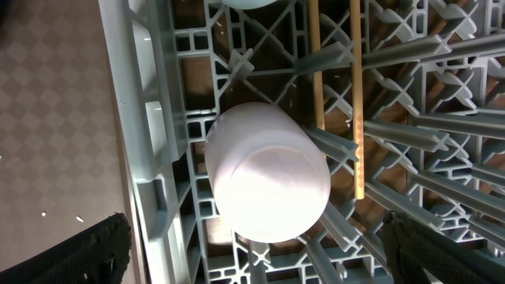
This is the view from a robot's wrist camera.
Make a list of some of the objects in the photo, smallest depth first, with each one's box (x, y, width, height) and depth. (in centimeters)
1. white cup: [205, 103, 126, 140]; 11.8 cm
2. wooden chopstick: [350, 0, 15, 200]; 19.1 cm
3. wooden chopstick: [309, 0, 16, 130]; 19.2 cm
4. gray plastic dish rack: [99, 0, 406, 283]; 20.0 cm

